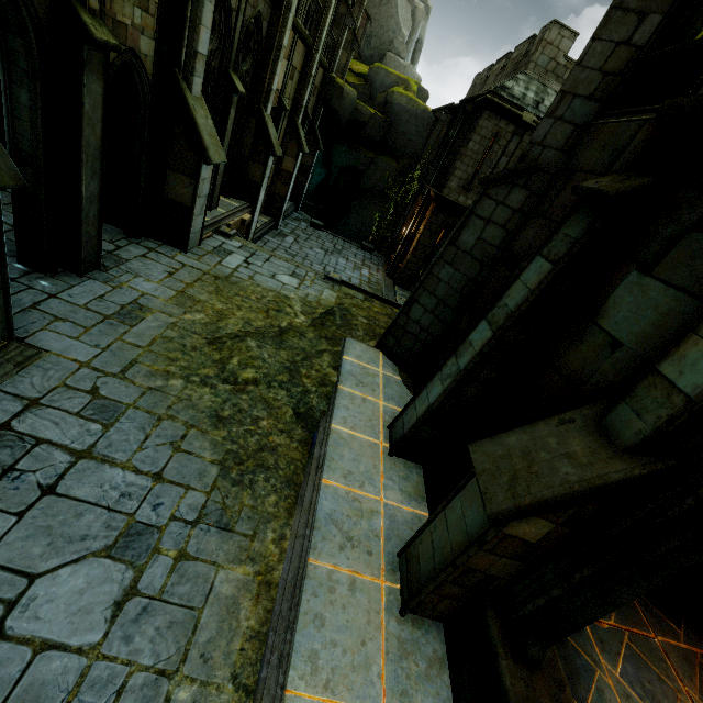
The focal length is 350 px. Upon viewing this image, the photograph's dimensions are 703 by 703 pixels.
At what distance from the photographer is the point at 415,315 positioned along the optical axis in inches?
312

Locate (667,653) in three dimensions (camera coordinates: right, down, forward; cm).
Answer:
(379, 362, 422)

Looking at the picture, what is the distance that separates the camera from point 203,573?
376 centimetres

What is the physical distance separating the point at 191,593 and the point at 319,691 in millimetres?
1520

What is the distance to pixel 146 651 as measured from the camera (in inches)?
123

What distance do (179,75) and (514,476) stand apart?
31.7 ft

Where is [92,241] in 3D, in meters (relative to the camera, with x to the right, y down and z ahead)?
(-5.04, -2.15, 6.84)

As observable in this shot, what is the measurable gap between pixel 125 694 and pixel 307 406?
4.11 meters

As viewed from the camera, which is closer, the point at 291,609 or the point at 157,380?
the point at 291,609

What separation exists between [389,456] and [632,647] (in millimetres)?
3617

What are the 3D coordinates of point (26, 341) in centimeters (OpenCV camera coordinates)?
(-482, -15, 522)

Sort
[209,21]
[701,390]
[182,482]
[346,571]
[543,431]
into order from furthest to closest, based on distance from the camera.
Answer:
1. [209,21]
2. [182,482]
3. [346,571]
4. [543,431]
5. [701,390]

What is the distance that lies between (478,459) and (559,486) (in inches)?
28.2

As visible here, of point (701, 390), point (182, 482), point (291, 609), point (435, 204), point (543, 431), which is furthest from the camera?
point (435, 204)

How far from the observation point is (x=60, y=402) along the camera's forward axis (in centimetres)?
466

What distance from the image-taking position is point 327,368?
294 inches

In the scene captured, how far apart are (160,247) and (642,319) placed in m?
9.95

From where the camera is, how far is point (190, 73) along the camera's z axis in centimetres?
759

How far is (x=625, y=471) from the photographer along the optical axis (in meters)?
2.59

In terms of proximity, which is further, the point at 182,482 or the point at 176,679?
the point at 182,482

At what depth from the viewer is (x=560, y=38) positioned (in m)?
15.5

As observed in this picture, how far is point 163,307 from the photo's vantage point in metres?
7.18

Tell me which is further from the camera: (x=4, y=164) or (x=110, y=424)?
(x=110, y=424)
